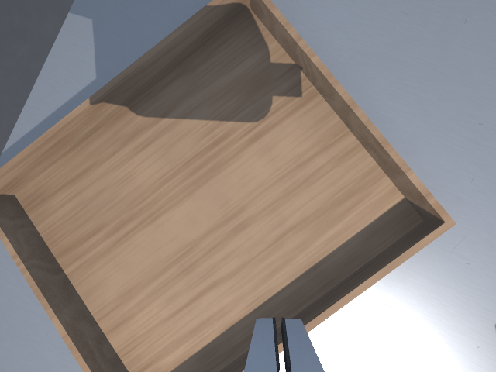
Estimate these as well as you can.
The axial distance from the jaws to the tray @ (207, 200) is 177 millimeters.
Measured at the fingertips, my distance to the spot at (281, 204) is 173 millimeters.
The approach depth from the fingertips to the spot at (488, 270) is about 134 millimeters.
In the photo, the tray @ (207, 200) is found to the left of the gripper.
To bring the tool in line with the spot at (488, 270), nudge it right.
